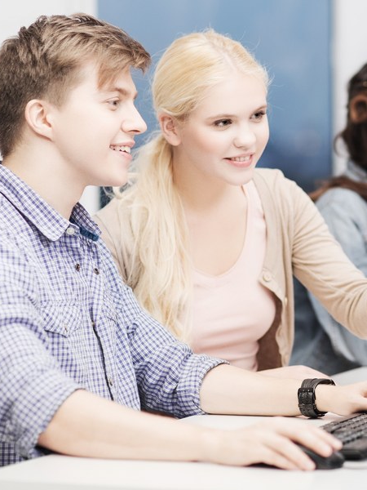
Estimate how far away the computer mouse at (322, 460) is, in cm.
252.2
